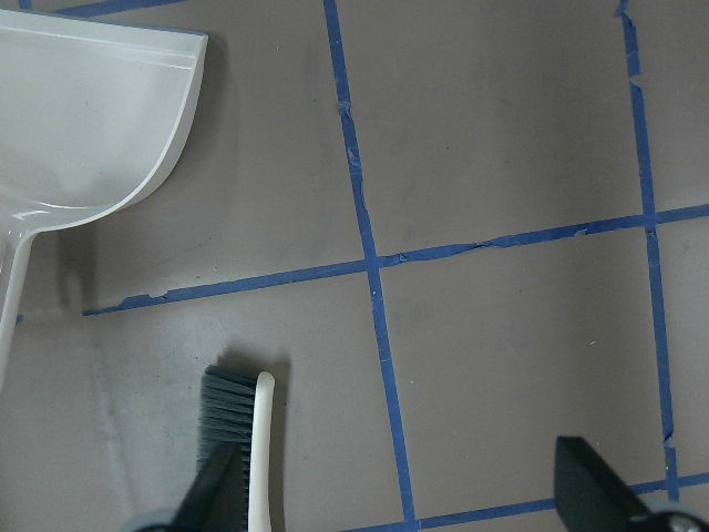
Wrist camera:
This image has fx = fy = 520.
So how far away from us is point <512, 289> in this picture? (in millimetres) 440
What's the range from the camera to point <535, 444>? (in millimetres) 455
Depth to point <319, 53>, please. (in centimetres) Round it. 42
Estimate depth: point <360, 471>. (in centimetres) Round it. 46
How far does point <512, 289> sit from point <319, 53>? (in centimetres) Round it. 25
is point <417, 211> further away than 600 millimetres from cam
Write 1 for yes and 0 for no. 0
